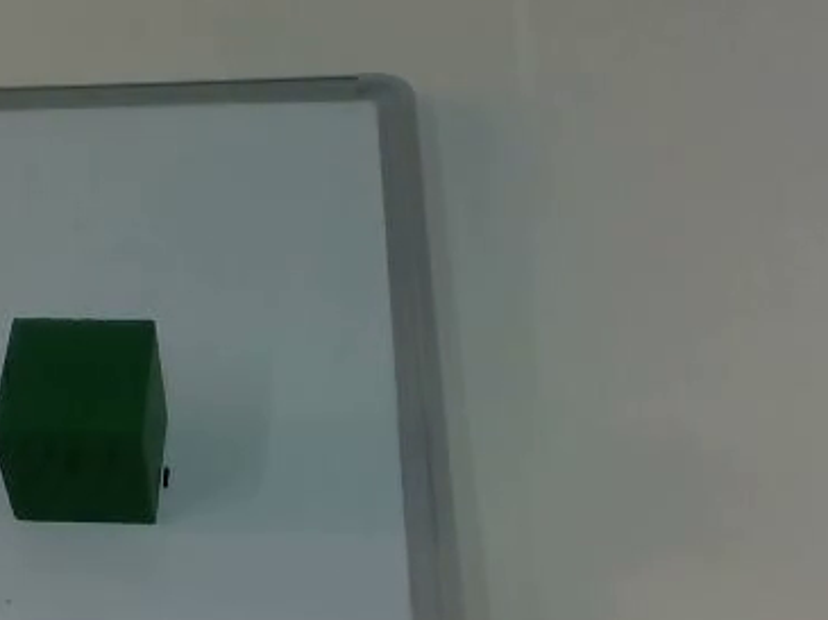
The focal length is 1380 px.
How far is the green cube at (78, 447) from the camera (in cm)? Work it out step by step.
True size ≈ 6.8 cm
Endpoints: (77, 520), (82, 318)
Size in pixels = √((82 − 77)² + (520 − 318)²) = 202 px
Distance from the camera = focal length × true size ÷ size in pixels = 1380 × 6.8 ÷ 202 = 46.5 cm
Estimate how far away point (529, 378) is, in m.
0.500
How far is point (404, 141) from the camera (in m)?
0.584
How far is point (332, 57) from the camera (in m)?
0.632
